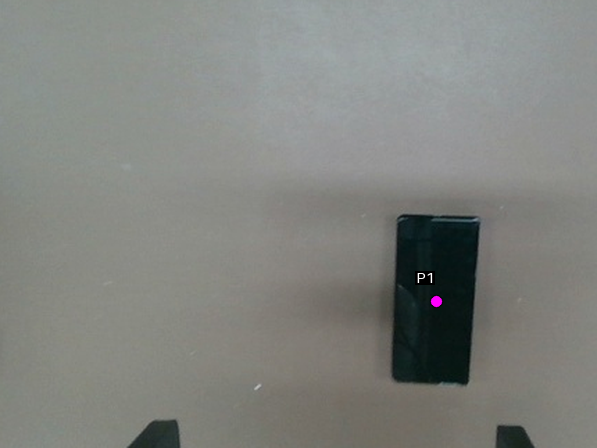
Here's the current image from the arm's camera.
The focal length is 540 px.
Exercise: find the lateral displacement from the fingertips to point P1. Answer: right 65mm
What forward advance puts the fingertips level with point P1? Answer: 309mm
